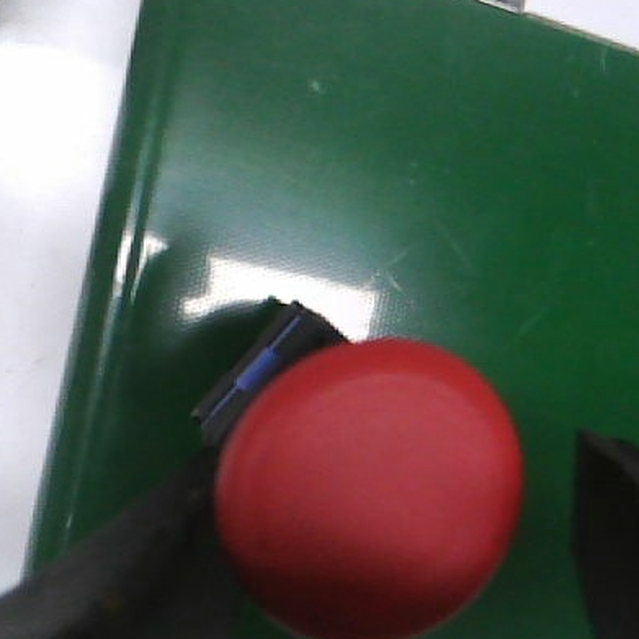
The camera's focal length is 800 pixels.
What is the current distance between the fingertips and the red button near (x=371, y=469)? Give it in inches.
About 1.1 in.
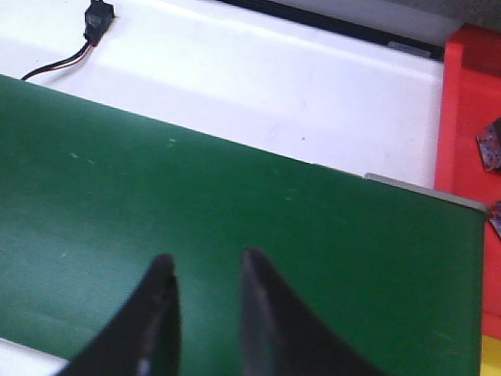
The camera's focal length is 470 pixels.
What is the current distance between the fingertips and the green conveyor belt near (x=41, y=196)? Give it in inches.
About 7.6 in.
